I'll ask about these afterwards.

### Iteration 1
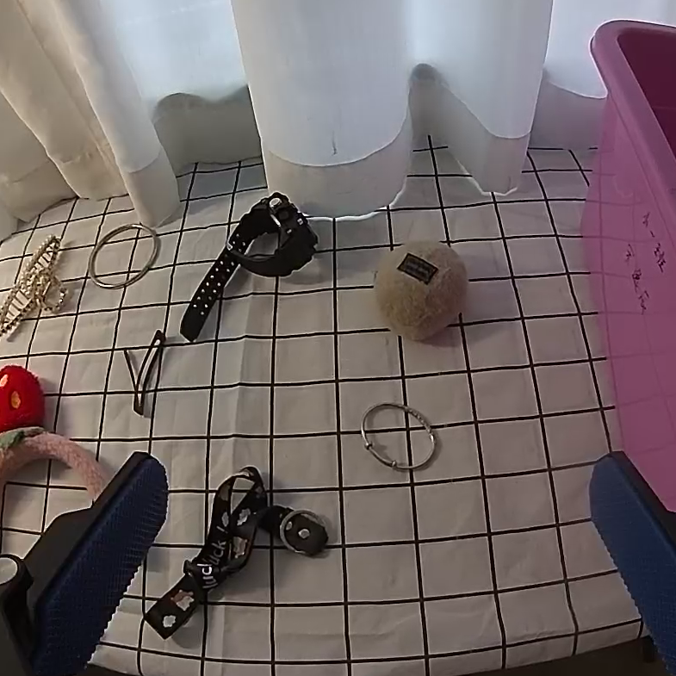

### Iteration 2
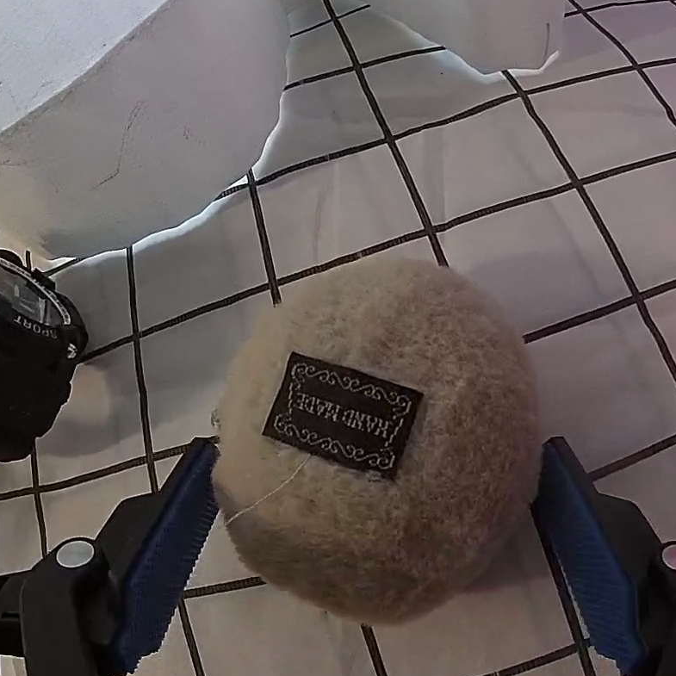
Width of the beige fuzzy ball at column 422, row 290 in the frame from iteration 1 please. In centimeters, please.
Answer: 7.2 cm
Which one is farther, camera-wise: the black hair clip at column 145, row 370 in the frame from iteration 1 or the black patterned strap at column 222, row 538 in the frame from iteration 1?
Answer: The black hair clip
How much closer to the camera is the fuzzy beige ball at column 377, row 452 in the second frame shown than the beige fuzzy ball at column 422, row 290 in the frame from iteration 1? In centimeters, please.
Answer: 28.1 cm
